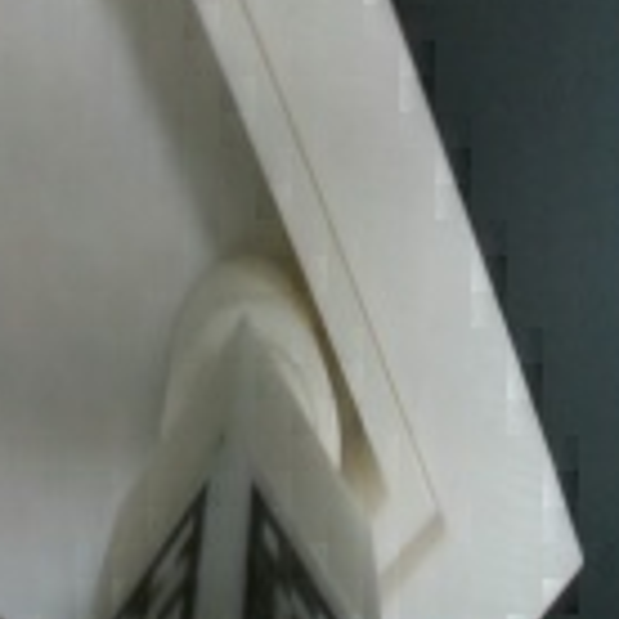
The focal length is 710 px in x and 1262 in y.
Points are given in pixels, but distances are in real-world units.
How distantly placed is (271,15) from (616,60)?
0.082 m

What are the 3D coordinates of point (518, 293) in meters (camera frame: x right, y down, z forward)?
(0.047, -0.002, 0.163)

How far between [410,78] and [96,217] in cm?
6.8

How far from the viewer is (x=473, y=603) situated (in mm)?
138

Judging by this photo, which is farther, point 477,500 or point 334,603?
point 477,500

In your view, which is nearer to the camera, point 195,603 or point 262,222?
point 195,603

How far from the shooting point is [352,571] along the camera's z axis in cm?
9.0

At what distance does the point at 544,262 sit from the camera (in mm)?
163

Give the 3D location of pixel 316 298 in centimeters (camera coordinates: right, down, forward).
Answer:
(0.1, -0.1, 12.8)

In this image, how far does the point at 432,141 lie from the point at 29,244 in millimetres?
84

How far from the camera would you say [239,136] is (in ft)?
0.488

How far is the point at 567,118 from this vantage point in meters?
0.159

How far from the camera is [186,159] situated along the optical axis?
148mm

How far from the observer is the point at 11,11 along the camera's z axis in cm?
14.0

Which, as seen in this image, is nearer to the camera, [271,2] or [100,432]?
[271,2]

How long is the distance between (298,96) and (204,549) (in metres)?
0.057

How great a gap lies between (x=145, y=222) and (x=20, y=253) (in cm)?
2.7

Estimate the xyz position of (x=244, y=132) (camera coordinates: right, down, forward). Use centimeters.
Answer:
(-1.4, -2.1, 14.9)

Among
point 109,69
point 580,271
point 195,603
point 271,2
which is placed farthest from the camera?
point 580,271

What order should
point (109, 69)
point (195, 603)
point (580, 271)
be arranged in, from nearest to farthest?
point (195, 603) < point (109, 69) < point (580, 271)

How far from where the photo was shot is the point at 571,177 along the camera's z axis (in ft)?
0.527

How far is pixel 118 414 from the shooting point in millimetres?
153

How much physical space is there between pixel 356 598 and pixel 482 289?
5.4cm
